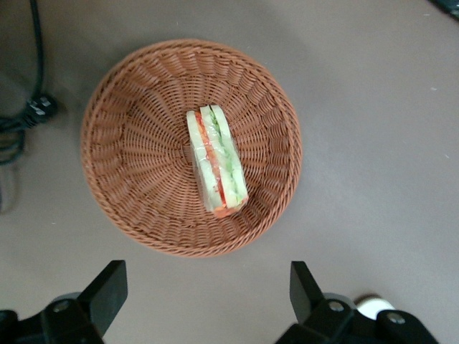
will need to grip the basket, how wide is it
1) 17 cm
2) 29 cm
Answer: 2
How wide do my fingers need to spread to hold the sandwich?
1) 5 cm
2) 11 cm
Answer: 1
Which one is closer up, the sandwich or the basket?
1) the sandwich
2) the basket
Answer: 1
